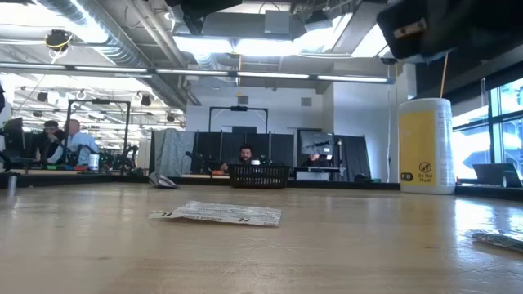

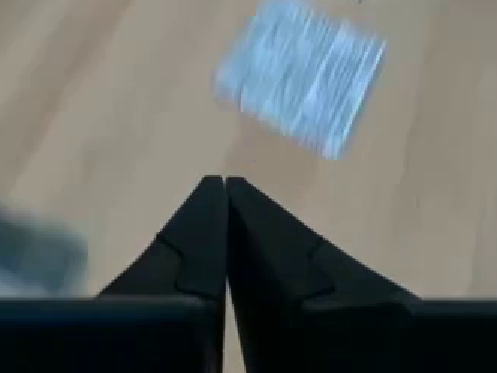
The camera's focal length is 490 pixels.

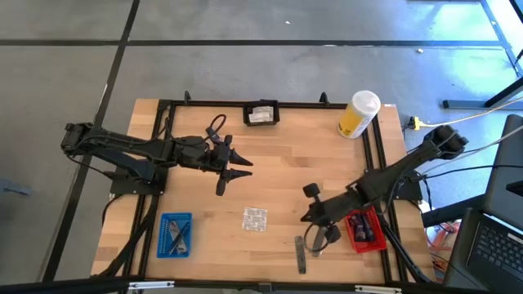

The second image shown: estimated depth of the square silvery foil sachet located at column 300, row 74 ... 298 mm
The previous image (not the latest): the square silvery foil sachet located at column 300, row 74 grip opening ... 86 mm
